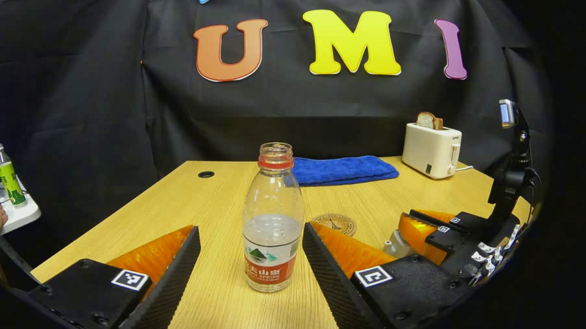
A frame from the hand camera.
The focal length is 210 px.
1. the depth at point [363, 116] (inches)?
It's roughly 25.0 in from the lens.
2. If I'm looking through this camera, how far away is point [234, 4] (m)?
I'd say 0.529 m.
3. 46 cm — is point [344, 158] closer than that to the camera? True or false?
false
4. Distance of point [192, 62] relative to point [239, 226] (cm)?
It's about 64.7 cm.
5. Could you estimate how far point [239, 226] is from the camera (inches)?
Estimated at 13.8 in.
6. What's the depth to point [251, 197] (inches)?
I'd estimate 6.4 in.
